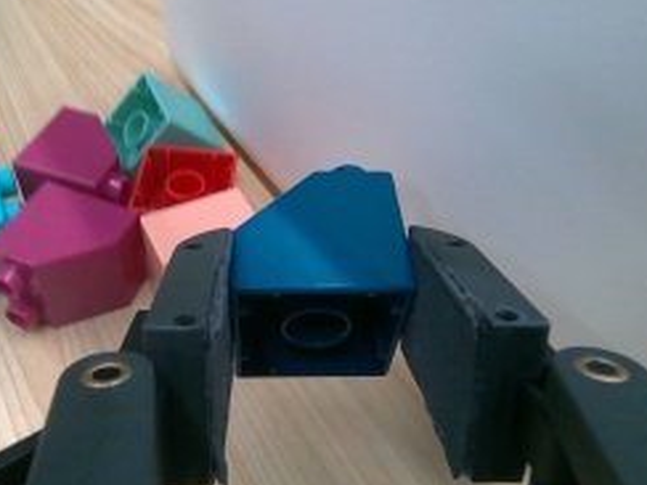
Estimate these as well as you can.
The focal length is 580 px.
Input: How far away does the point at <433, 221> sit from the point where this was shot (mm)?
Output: 144 mm
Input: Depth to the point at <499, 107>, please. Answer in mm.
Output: 110 mm
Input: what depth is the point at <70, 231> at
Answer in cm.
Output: 15.4 cm
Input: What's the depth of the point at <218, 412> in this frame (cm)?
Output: 7.8 cm
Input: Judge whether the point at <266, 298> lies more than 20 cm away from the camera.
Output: Nope
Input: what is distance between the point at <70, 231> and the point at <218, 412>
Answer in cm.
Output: 9.9 cm
